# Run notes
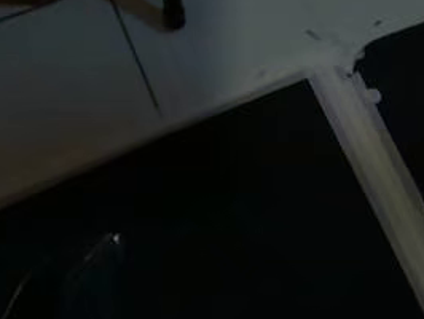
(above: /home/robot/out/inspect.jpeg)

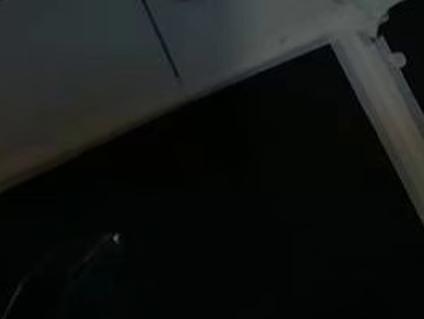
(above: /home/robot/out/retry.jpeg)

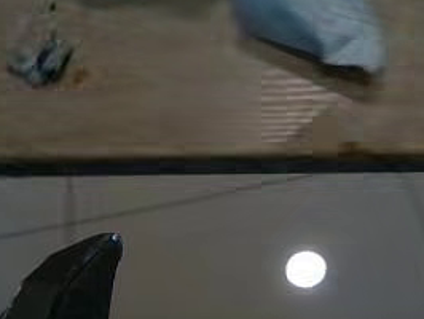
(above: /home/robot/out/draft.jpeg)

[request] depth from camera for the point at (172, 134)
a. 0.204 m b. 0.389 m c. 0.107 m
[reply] a.
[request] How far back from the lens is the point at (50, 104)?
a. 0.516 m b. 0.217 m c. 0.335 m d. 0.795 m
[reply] b.
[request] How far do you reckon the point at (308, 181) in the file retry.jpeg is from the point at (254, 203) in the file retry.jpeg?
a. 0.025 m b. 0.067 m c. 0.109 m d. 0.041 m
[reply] b.
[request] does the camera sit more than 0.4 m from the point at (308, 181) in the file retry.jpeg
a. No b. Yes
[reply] b.
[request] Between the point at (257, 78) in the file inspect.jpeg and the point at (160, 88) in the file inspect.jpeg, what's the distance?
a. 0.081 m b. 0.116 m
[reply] b.
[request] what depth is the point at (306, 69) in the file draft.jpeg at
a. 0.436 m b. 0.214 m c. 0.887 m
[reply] b.
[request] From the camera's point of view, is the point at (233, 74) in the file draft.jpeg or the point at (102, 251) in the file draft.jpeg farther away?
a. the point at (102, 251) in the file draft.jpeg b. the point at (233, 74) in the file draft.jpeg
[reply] b.
